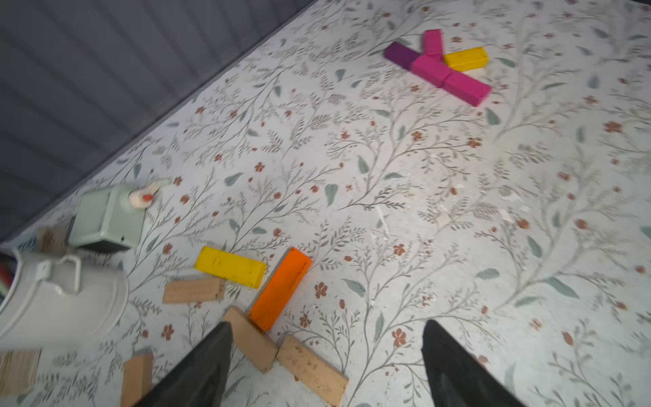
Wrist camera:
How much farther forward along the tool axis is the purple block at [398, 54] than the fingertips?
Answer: The purple block at [398, 54]: 0.386m.
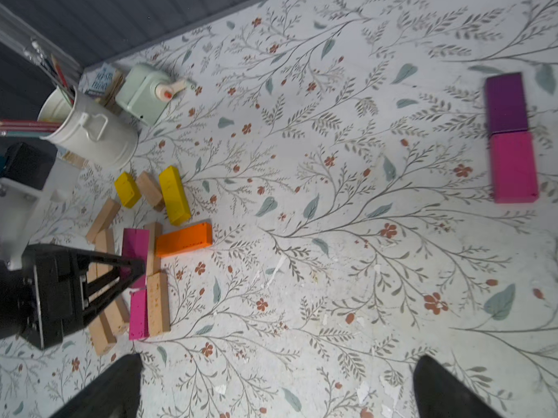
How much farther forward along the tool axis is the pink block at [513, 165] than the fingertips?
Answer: The pink block at [513, 165]: 0.181m.
